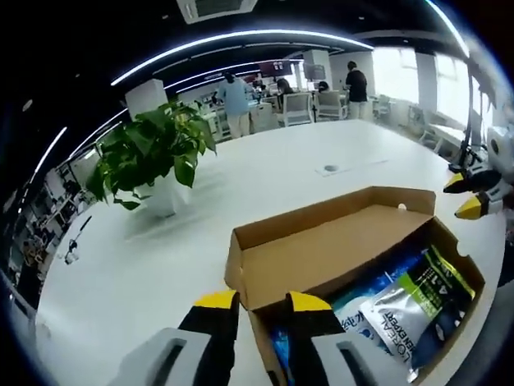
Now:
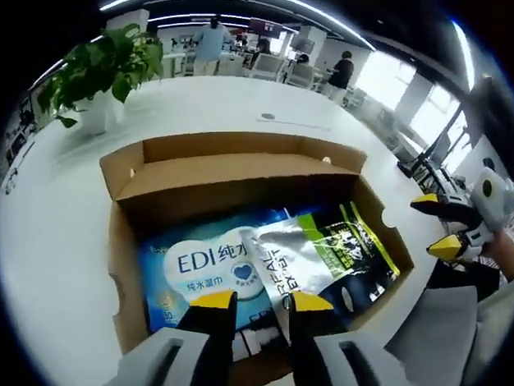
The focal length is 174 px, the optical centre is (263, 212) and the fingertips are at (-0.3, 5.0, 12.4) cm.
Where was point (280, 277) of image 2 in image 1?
[393, 332]
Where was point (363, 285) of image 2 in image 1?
[449, 316]
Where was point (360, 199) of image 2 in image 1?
[438, 239]
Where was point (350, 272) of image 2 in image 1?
[440, 309]
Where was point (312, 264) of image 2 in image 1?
[414, 314]
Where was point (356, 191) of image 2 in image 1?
[434, 233]
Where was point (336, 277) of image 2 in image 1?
[431, 318]
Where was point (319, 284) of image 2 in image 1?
[420, 328]
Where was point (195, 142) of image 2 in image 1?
[287, 222]
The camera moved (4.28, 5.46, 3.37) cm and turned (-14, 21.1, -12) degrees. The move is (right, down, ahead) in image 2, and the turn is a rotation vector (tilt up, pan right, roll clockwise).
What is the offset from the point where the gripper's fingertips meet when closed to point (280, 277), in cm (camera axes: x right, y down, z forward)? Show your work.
Match in image 1: (393, 332)
Lens distortion: too large to triangulate
Depth: about 13.3 cm
Right of the camera: about 1.3 cm
Down from the camera: about 5.3 cm
From the fingertips = (right, down, depth) - fingertips = (1.3, 5.3, 13.3) - (-0.3, 5.0, 12.4) = (1.6, 0.3, 0.9) cm
Would the fingertips close on that exact spot? maybe
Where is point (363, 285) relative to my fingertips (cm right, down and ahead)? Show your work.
Match in image 1: (449, 316)
Lens distortion: too large to triangulate
Depth: about 13.8 cm
Right of the camera: about 9.7 cm
Down from the camera: about 7.1 cm
From the fingertips = (right, down, depth) - fingertips = (9.7, 7.1, 13.8) - (-0.3, 5.0, 12.4) = (10.0, 2.1, 1.4) cm
Would the fingertips close on that exact spot? no
